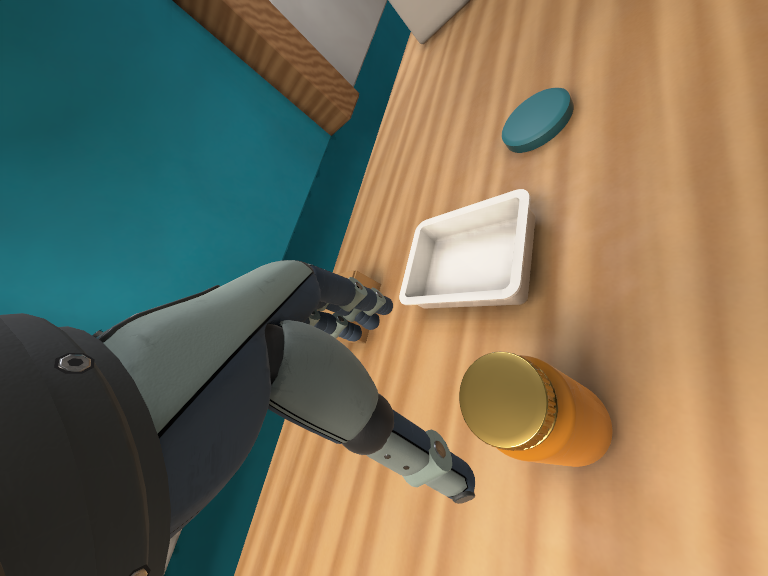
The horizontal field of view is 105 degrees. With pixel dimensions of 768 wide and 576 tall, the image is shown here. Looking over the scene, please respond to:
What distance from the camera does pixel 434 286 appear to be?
506mm

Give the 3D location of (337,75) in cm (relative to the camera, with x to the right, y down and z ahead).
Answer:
(-20.9, -95.4, 132.3)

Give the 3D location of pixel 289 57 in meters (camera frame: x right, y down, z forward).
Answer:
(-0.375, -0.914, 1.169)

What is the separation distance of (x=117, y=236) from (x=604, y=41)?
125.3cm

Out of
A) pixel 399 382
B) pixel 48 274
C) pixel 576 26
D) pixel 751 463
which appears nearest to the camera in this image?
pixel 751 463

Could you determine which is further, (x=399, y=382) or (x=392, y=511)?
(x=399, y=382)

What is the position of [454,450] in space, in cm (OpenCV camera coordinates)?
(8.9, 20.4, 37.0)

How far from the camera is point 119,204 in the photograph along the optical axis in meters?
0.91

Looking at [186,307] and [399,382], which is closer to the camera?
[186,307]

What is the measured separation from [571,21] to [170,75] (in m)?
1.22

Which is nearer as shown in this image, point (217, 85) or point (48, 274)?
point (48, 274)

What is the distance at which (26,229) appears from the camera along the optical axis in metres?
0.78

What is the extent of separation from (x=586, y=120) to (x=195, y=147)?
118.9cm

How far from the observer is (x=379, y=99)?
199.7 cm

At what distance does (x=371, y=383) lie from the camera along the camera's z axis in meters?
0.09

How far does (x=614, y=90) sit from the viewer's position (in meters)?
0.41

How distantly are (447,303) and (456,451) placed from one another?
197mm

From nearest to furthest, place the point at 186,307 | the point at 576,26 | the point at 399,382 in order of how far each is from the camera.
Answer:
the point at 186,307 < the point at 399,382 < the point at 576,26

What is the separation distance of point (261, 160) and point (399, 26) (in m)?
1.86

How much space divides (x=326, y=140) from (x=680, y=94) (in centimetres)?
135.9

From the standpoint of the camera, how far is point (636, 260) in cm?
31.1

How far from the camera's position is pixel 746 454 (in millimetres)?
214

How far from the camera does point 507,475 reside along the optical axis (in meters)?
0.32
